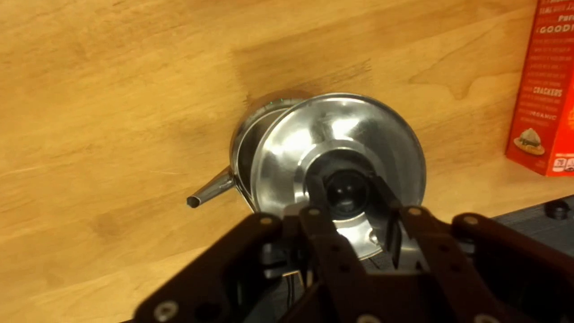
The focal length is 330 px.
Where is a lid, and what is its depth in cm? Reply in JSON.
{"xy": [341, 122], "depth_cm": 17.4}
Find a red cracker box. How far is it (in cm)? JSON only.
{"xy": [541, 140], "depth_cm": 32.2}
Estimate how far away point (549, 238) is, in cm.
134.7
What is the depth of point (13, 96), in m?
0.327
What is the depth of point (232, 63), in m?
0.326
